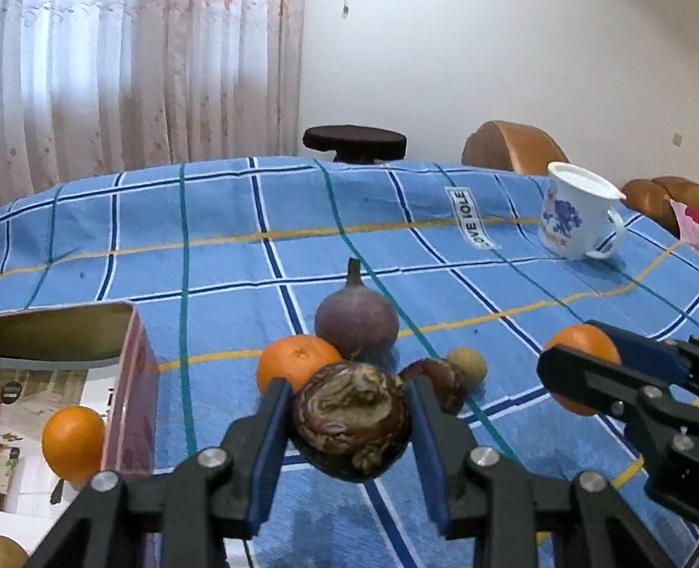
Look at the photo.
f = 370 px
range to the surface at 353,567 (centimeters): 11.7
lens-to-surface at 290,221 distance (centimeters): 36.3
camera depth of the surface at 295,76 (centimeters): 213.4
farther item, the surface at 247,94 vs the surface at 78,394: surface at 247,94
camera depth of the surface at 346,112 (centimeters): 236.2
estimated depth of the surface at 546,334 (centimeters): 25.5
